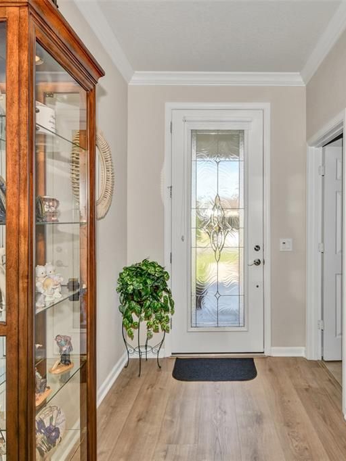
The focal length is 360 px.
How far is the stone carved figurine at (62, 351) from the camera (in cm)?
149.4
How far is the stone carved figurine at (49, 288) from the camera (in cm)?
132.4
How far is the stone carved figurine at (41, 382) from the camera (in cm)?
130.1
